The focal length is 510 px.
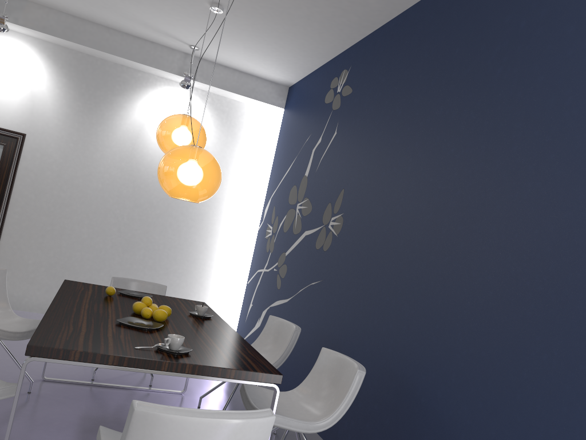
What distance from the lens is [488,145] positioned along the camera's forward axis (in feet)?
9.47

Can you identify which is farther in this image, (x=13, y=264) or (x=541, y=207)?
(x=13, y=264)

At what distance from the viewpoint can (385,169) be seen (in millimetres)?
3916

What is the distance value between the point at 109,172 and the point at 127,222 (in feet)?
2.14

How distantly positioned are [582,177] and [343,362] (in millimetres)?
1679

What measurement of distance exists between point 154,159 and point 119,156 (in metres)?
0.42

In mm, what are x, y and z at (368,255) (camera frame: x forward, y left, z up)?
(3880, -575, -273)

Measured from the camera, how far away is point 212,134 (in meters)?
6.79

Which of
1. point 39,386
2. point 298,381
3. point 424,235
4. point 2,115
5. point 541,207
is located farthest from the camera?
point 2,115

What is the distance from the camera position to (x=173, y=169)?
270cm

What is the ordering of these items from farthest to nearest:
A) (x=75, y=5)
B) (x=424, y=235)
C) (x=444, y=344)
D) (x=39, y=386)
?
(x=75, y=5), (x=39, y=386), (x=424, y=235), (x=444, y=344)

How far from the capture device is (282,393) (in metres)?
3.19

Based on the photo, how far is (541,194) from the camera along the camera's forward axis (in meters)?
2.45

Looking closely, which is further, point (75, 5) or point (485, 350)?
point (75, 5)

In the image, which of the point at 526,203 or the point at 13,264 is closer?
the point at 526,203

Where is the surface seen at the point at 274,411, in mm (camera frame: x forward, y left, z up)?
(2428, 86, -916)

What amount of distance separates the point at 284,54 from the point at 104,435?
4622 mm

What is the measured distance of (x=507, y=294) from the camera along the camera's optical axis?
251 centimetres

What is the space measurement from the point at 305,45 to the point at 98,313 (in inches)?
141

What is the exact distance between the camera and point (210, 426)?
5.34 feet

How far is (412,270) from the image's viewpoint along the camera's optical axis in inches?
130

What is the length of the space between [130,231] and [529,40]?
511cm

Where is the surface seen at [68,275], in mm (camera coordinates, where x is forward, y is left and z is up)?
(6208, 2741, -683)
